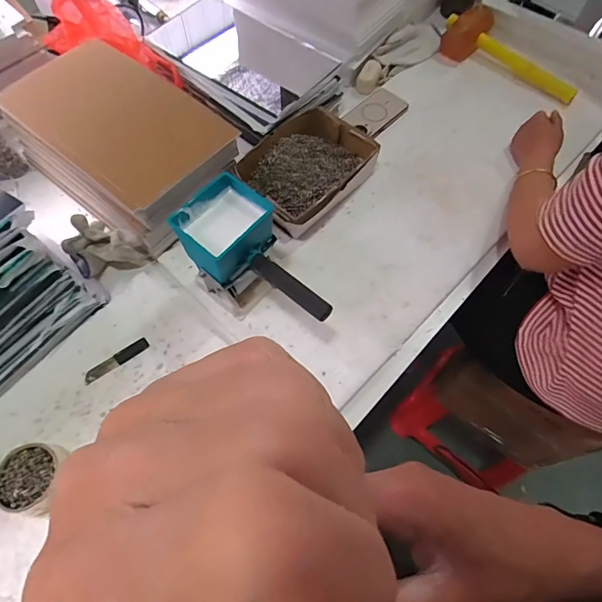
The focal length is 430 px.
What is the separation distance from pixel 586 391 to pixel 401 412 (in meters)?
0.752

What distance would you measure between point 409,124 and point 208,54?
1.315m

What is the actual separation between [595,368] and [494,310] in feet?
0.579

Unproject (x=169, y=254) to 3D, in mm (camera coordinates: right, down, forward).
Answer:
(-230, -82, 755)

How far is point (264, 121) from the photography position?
2.592 ft

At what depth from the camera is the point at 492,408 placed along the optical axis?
95.6 cm

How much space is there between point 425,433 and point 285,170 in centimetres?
96.5

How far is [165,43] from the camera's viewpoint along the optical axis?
38.80 inches

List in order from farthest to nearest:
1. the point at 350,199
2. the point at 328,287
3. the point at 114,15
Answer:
the point at 114,15, the point at 350,199, the point at 328,287

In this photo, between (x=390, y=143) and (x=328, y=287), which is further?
(x=390, y=143)

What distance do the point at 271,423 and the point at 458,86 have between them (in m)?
1.077

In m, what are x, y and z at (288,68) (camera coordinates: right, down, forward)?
(-0.031, -0.564, 1.045)

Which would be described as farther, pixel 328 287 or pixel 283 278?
pixel 328 287

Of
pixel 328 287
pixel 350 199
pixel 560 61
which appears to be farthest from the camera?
pixel 560 61

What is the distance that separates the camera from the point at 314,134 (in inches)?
32.97

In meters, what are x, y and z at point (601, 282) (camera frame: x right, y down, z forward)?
(0.448, -0.028, 0.641)

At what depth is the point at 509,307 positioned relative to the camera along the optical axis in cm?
76.1

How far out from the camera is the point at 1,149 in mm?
822

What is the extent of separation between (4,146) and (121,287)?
0.375 metres

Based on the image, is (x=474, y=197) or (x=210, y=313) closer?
(x=210, y=313)

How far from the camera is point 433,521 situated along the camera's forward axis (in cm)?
21.4

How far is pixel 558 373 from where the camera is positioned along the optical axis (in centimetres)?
69.5

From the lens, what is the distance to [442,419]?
1.327 meters
